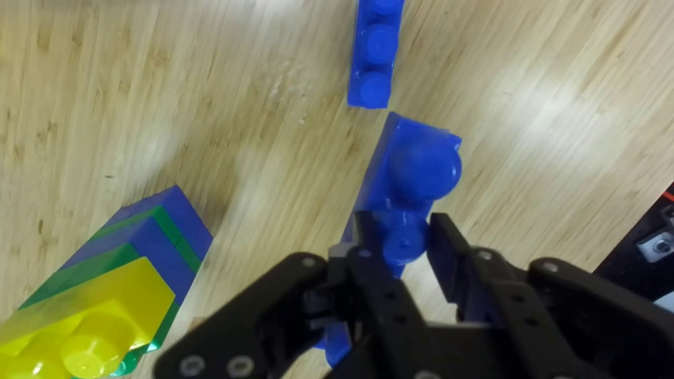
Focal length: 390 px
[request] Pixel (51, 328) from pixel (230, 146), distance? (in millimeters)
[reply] 180 millimeters
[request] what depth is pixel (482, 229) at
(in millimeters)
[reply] 370 millimeters
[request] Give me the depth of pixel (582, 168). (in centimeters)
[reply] 34.6 centimeters
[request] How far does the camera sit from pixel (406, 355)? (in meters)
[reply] 0.075 meters
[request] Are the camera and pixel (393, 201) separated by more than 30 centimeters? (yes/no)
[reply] no
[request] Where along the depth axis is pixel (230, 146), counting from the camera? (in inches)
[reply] 12.9 inches
